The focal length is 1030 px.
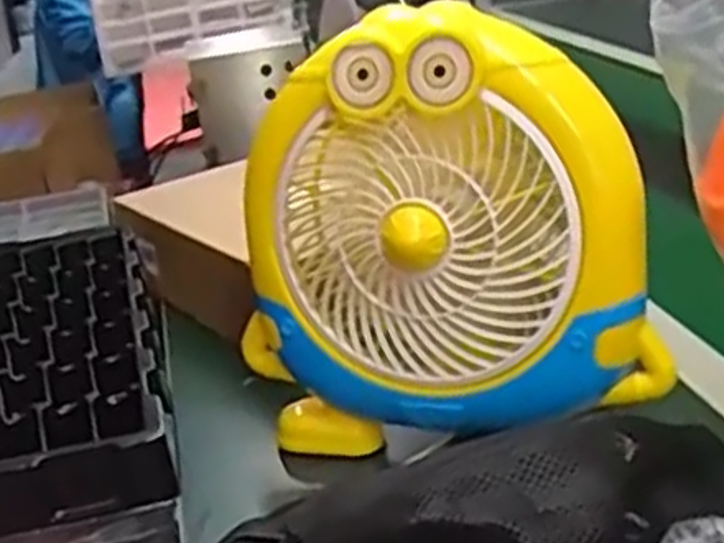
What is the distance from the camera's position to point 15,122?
240.7 cm

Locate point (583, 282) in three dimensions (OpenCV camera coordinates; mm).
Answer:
(124, 6, 578)

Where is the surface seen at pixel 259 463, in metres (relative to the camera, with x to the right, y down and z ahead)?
(-0.077, 0.143, 0.764)

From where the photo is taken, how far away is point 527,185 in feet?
1.892

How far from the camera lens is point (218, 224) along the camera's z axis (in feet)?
3.617

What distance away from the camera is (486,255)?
57.7 centimetres

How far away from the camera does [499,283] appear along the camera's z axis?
0.587 meters

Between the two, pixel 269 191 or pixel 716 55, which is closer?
pixel 716 55

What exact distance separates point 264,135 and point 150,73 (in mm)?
2010

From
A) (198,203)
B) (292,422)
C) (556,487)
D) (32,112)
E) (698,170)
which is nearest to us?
(556,487)

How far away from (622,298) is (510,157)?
0.101 metres

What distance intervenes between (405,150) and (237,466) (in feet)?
1.020

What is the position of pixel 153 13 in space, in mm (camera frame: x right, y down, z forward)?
(-476, -589, 2332)

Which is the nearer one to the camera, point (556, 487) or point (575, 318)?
point (556, 487)

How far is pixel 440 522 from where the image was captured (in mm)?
481

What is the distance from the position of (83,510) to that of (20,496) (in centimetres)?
3.4

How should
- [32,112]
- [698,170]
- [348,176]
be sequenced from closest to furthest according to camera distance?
1. [698,170]
2. [348,176]
3. [32,112]

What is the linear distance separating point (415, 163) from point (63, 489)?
0.265 metres

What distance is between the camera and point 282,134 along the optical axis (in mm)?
608

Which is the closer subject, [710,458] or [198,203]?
[710,458]

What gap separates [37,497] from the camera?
546 millimetres

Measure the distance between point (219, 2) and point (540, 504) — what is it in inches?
79.81

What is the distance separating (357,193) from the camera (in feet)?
1.992
